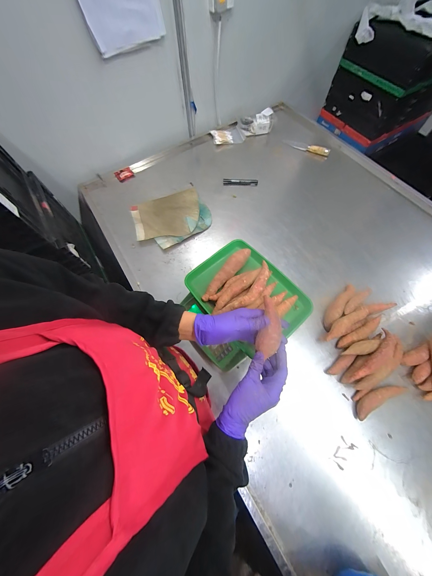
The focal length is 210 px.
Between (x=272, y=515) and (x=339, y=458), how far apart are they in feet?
0.640

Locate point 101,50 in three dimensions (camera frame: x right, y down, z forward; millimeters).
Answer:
(-324, -668, 583)

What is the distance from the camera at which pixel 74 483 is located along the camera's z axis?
0.145m

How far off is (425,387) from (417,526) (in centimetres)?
28.9

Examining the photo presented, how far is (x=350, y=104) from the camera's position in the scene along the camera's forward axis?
117.4 cm

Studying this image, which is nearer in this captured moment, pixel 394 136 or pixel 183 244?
pixel 183 244

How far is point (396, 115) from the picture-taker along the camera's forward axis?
42.68 inches

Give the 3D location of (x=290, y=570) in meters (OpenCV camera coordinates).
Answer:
(0.147, 0.556, 0.408)

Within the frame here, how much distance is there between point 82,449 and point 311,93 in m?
1.758

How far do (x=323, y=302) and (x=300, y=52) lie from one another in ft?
4.651

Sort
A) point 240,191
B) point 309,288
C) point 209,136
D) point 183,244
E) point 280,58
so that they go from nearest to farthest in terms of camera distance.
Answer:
1. point 309,288
2. point 183,244
3. point 240,191
4. point 209,136
5. point 280,58

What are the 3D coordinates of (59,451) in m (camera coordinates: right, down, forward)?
(-0.118, 0.124, 0.157)

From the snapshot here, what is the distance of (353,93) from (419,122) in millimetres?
622

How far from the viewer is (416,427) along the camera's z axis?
511 millimetres

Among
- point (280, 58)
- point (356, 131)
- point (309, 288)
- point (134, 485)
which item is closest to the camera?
point (134, 485)

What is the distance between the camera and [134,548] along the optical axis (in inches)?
5.97

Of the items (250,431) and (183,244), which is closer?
(250,431)

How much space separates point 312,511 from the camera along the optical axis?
45.4 centimetres

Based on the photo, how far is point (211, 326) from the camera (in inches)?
15.20

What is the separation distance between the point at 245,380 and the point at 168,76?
101.8cm

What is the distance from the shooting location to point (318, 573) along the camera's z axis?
426mm

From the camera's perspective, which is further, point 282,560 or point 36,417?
point 282,560

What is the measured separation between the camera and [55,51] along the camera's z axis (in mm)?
545
